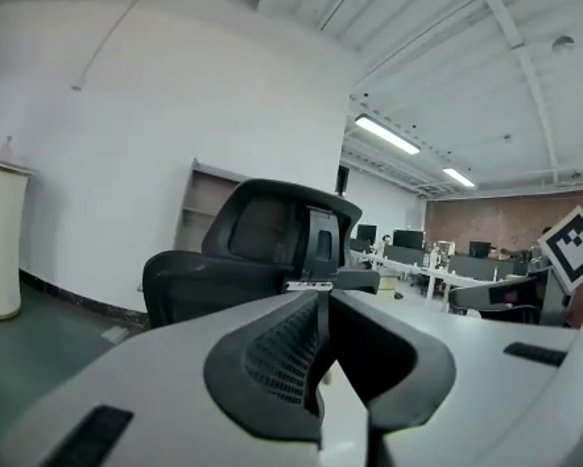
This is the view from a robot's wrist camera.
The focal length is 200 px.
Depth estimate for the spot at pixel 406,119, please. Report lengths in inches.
87.7 inches
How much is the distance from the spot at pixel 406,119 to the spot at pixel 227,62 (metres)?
2.478 metres
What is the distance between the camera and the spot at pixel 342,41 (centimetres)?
128.1 centimetres
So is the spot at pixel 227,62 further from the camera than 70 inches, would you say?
No
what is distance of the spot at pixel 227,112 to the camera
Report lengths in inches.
43.3 inches
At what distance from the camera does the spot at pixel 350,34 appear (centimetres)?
118.2 centimetres
